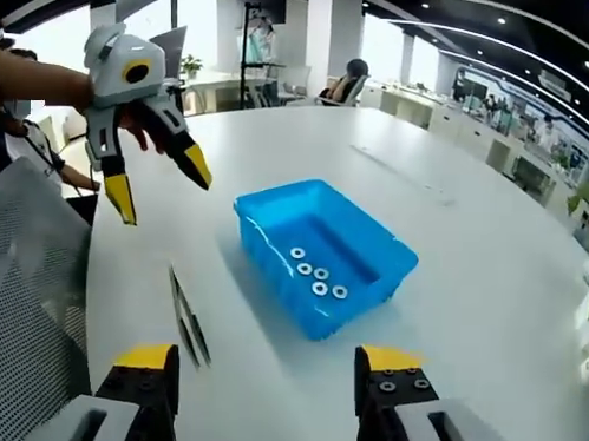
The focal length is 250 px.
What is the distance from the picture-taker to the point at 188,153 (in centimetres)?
23.3

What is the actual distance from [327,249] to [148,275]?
0.672 ft

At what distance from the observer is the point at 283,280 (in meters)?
0.209

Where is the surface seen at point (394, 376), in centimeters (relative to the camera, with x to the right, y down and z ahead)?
(5.3, 7.7, 10.1)

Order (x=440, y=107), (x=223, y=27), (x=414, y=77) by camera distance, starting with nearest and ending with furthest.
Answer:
(x=440, y=107)
(x=223, y=27)
(x=414, y=77)

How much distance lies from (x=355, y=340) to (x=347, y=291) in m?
0.054

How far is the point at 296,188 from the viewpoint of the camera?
0.995 ft

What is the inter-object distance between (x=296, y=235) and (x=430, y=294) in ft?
0.578

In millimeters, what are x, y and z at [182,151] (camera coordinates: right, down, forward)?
(-113, -73, 231)

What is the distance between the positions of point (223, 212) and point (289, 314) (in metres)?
0.177

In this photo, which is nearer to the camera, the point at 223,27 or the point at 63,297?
the point at 63,297

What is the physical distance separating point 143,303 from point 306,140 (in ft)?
1.700

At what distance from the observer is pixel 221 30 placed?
2973 millimetres

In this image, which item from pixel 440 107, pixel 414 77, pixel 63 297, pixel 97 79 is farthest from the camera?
pixel 414 77

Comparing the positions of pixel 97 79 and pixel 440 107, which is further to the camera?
pixel 440 107

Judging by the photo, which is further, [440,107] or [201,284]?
[440,107]

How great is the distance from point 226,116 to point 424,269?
0.759 m

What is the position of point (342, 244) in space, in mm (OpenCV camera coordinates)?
(58, 28, 294)

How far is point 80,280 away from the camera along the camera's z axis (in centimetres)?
22.5

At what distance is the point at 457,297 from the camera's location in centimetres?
24.5

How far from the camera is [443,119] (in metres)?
2.141

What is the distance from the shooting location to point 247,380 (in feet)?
0.530

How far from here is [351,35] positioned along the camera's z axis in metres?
3.402
